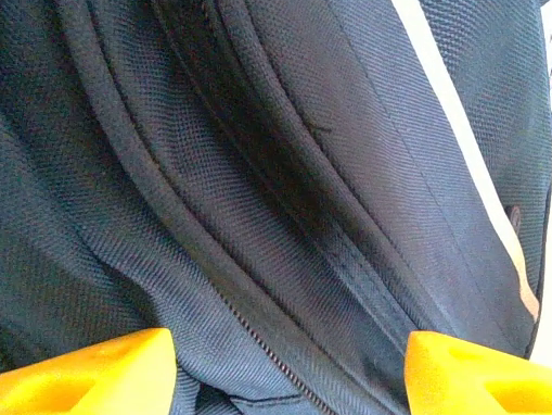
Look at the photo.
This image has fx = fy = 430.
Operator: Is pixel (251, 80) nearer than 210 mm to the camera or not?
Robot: yep
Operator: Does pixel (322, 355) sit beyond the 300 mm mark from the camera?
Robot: nope
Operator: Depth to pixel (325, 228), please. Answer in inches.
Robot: Its depth is about 4.1 in.
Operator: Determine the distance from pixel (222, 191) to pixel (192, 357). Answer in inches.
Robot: roughly 1.5 in
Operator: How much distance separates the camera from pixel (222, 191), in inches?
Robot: About 3.7 in from the camera.
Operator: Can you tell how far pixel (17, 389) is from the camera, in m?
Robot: Pixel (17, 389) sits about 0.068 m away.
